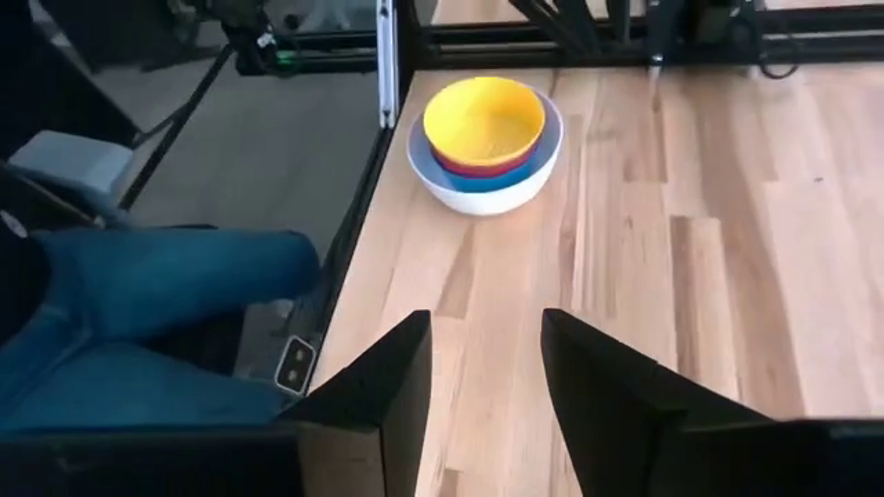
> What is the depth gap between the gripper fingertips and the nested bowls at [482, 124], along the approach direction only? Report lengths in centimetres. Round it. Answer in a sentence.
In the pointing direction, the distance still to close between the jaws and the nested bowls at [482, 124] is 39 cm.
